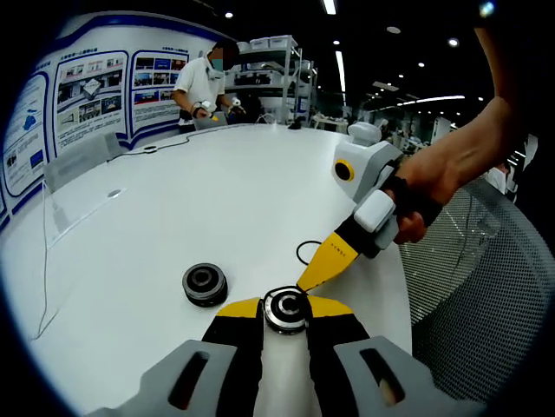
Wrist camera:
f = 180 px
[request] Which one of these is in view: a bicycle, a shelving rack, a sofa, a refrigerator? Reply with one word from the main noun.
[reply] Rack
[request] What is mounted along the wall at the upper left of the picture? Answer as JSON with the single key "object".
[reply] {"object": "information posters"}
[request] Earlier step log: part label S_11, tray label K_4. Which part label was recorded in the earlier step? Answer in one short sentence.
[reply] The part label recorded was S_11.
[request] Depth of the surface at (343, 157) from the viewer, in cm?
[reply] 19.2 centimeters
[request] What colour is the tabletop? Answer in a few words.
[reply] Plain white
